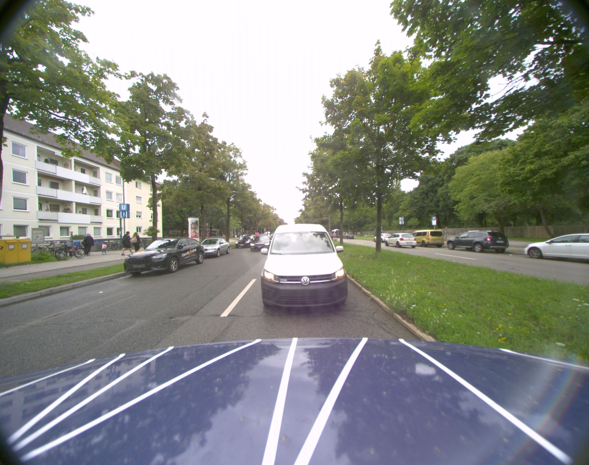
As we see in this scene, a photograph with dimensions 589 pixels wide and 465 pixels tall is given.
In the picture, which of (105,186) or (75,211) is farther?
(105,186)

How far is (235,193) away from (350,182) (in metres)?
17.3

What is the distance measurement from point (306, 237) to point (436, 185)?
61127 millimetres

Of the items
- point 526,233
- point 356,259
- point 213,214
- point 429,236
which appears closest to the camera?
point 356,259

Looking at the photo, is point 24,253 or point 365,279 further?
point 24,253

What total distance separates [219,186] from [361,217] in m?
53.1

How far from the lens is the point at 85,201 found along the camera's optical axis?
29304mm

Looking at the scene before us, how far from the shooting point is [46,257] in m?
11.9

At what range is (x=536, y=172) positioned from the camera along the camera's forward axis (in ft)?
49.1

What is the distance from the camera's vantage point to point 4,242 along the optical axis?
68.5 ft

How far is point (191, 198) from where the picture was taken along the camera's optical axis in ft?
56.4

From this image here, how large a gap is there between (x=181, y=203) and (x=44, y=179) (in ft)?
79.1

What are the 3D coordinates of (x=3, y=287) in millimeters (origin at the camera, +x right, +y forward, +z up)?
(-8525, 6042, -1548)

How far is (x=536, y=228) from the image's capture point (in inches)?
1157

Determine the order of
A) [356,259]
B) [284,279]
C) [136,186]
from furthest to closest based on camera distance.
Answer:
[136,186] > [356,259] > [284,279]

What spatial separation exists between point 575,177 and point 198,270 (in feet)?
79.2

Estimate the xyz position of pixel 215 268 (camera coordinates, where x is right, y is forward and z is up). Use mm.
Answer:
(-4138, 10659, -1734)

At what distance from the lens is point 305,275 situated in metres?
3.85

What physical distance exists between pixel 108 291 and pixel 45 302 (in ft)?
4.54

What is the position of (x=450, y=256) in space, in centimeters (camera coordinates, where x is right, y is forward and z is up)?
(987, 1318, -141)

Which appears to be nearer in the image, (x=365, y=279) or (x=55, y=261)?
(x=365, y=279)

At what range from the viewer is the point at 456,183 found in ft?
117

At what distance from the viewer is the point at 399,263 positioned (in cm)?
894
